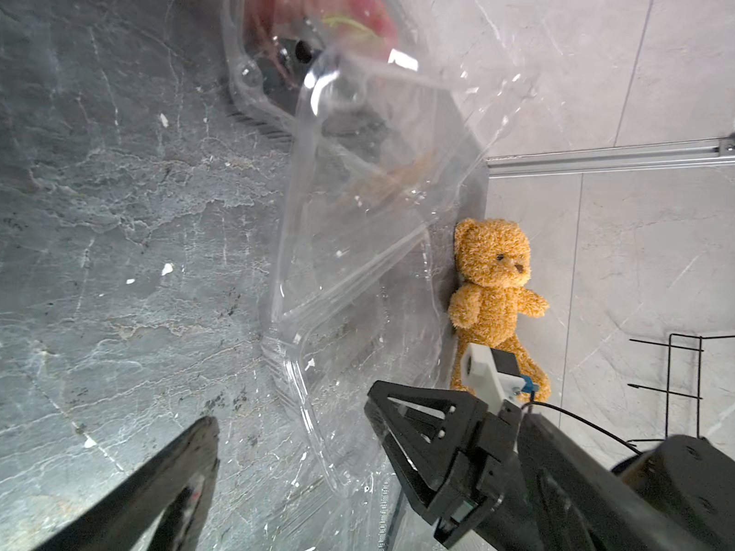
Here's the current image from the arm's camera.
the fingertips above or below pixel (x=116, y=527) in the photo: above
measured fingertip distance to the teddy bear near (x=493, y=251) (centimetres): 45
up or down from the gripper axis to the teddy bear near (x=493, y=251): down
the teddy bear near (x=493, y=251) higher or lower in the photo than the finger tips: higher
